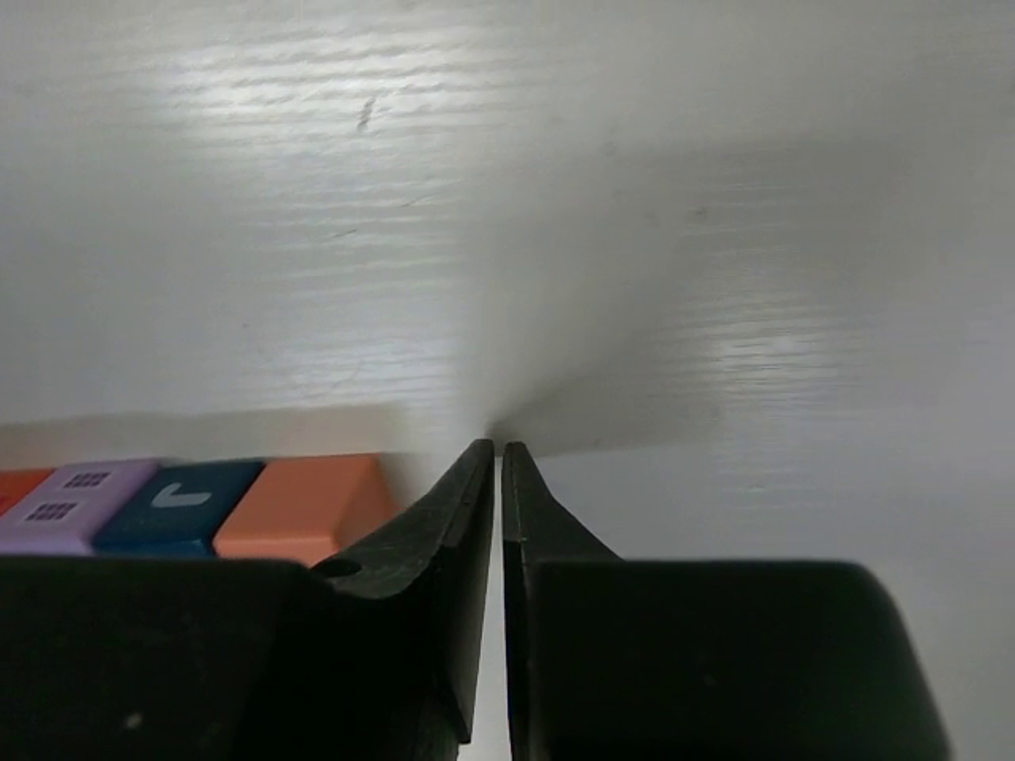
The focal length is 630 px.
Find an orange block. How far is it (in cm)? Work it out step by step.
Location: (308, 508)
Endpoints: (230, 515), (393, 505)
Span in the image = √((393 - 230)² + (515 - 505)²) = 163 px
Actual span ≈ 3.9 cm
Distance from the camera = focal length · actual span / span in the image = 630 · 3.9 / 163 = 15.1 cm
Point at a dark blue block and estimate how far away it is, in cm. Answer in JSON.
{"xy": [175, 516], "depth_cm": 14.4}
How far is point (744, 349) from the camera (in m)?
0.14
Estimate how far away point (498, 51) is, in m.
0.11
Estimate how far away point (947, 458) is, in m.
0.14
